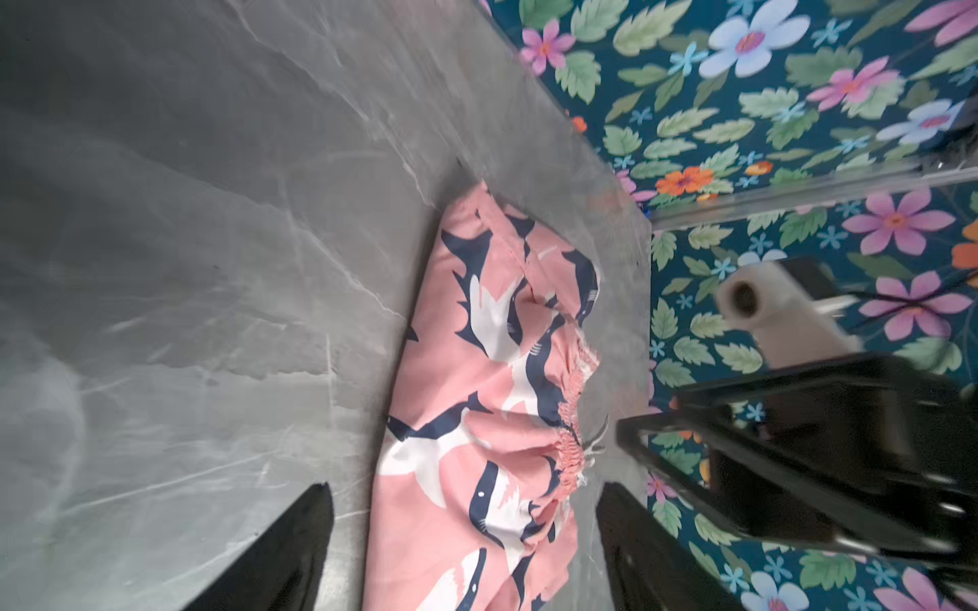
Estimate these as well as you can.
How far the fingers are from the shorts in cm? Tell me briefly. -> Estimated at 16.1 centimetres.
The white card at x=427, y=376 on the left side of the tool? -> This image doesn't seem to have a white card in it.
